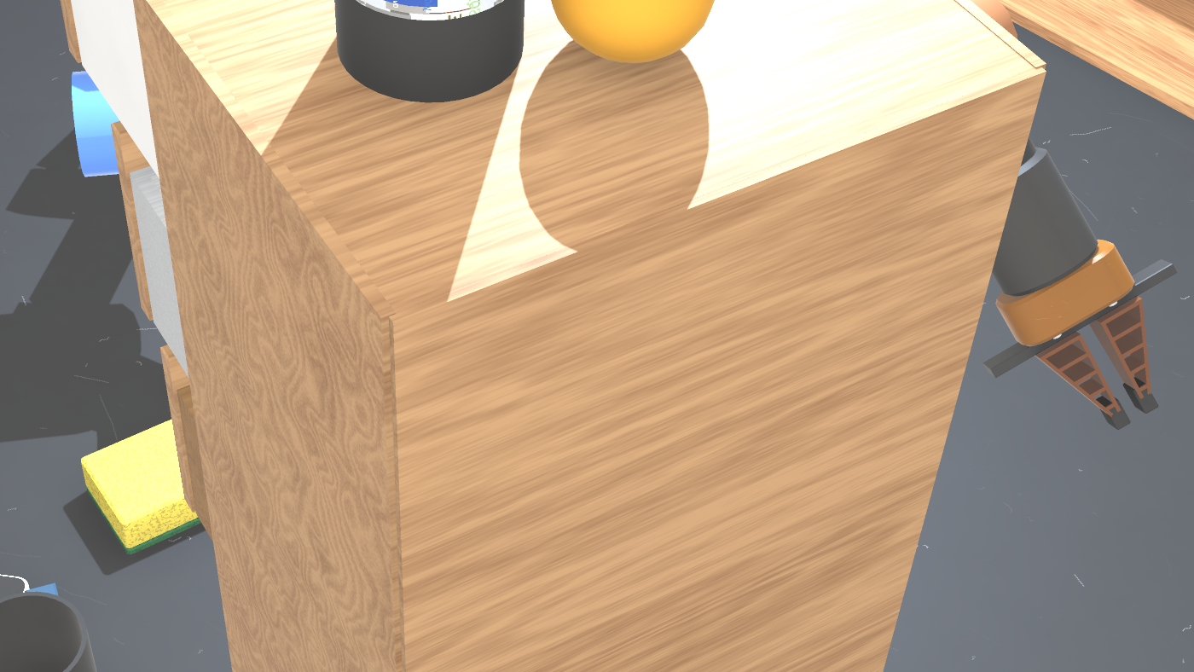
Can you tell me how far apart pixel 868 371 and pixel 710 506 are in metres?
0.09

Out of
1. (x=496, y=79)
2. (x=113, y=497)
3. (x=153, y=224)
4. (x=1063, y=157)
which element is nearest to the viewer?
(x=496, y=79)

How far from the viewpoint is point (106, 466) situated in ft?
4.33

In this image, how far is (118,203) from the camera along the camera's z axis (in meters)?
1.56

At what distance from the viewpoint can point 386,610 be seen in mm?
812

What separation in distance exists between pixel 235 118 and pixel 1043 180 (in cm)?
45.7

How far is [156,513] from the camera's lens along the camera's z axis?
51.18 inches

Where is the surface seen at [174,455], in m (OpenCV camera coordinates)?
(-0.291, 0.082, 1.330)

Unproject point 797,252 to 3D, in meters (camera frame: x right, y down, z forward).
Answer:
(0.082, -0.034, 0.787)

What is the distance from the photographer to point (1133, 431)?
143.9 centimetres

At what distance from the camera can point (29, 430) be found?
1386 mm

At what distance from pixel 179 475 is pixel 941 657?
528mm

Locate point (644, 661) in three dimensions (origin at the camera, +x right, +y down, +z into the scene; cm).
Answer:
(2.3, 15.9, 94.3)

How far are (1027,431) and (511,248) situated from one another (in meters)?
0.81

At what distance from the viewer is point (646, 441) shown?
0.82 metres

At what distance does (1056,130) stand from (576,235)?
3.476 feet

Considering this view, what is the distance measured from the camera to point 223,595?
1.11 meters

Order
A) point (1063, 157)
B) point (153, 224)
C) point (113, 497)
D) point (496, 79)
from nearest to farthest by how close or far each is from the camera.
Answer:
point (496, 79), point (153, 224), point (113, 497), point (1063, 157)

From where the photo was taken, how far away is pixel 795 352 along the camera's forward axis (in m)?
0.83

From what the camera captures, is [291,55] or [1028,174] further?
[1028,174]

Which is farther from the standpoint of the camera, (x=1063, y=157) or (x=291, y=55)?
(x=1063, y=157)

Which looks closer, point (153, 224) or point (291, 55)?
point (291, 55)

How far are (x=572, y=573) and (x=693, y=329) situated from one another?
0.455 ft
